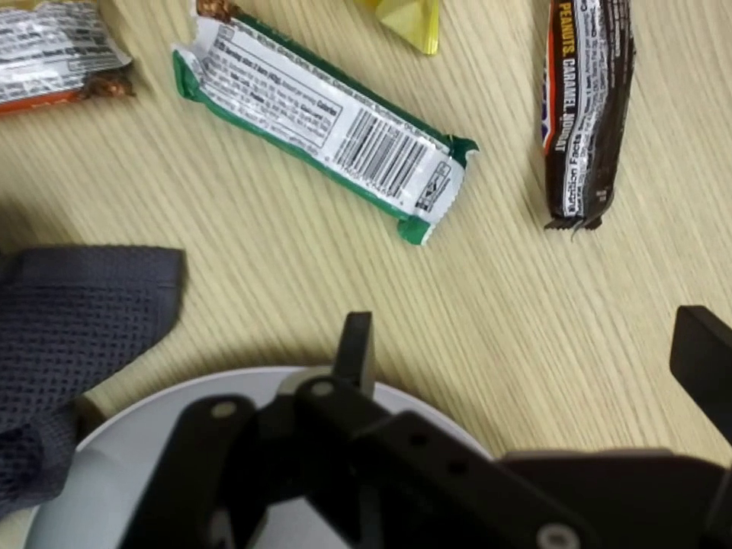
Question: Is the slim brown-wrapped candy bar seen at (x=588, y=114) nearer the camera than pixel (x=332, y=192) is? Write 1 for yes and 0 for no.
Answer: 1

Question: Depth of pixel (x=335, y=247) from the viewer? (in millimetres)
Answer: Maybe 262 millimetres.

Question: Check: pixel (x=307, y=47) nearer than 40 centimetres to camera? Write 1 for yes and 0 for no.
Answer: 1

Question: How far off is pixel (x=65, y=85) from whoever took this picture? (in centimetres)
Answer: About 22.2 centimetres from the camera.

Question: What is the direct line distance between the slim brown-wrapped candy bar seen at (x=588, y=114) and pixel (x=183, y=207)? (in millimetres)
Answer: 180 millimetres

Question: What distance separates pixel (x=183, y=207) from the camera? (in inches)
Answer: About 10.3 inches from the camera.

